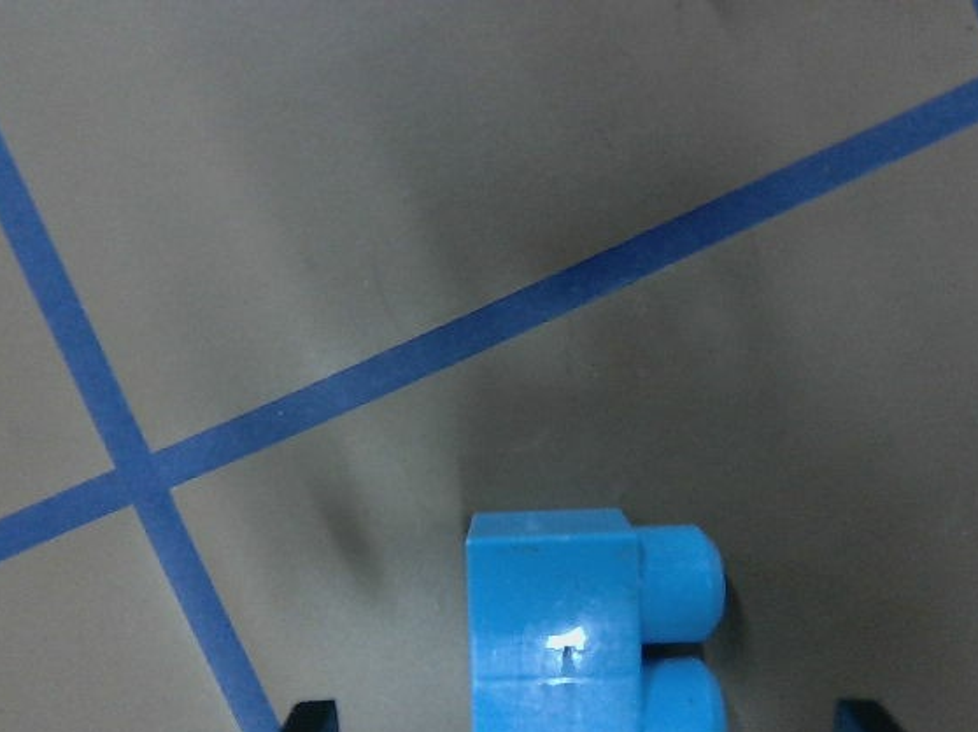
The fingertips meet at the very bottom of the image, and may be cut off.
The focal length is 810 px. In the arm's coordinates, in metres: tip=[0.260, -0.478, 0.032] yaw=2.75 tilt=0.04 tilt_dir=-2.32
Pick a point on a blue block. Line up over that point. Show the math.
Blue block: pixel (581, 722)
Spot straight below the gripper: (589, 705)
Offset right in the image: about -0.002 m
Offset up in the image: about -0.004 m
Image right, in the arm's axes = (cos(yaw), sin(yaw)) = (cos(2.75), sin(2.75)) = (-0.924, 0.382)
Image up, in the arm's axes = (-sin(yaw), cos(yaw)) = (-0.382, -0.924)
Move = offset right * image right + offset up * image up = -0.002 * (-0.924, 0.382) + (-0.004) * (-0.382, -0.924) = (0.003, 0.003) m
Goal = tip + move = (0.260, -0.478) + (0.003, 0.003) = (0.263, -0.475) m
Distance to move = sqrt(0.003^2 + 0.003^2) = 0.004 m
Already lined up (within 0.02 m)? 0.004 < 0.02, so yes
